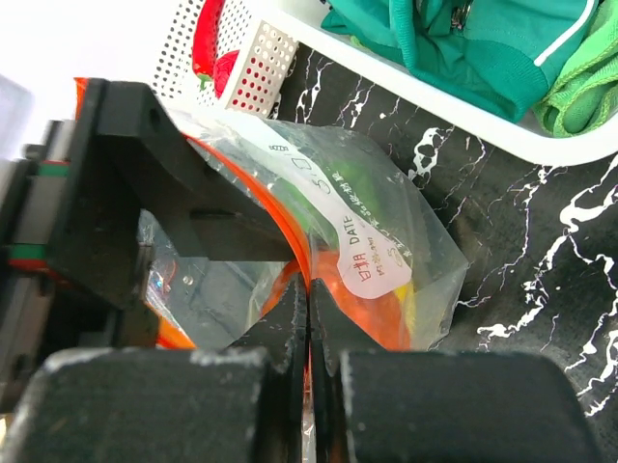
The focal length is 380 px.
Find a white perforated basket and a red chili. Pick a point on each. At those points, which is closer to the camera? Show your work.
White perforated basket: pixel (266, 48), depth: about 39.7 cm
Red chili: pixel (205, 39), depth: about 52.7 cm
Comparison: 39.7 < 52.7
Closer: white perforated basket
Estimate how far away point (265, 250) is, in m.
0.173
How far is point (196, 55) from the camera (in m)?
0.523
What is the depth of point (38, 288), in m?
0.092
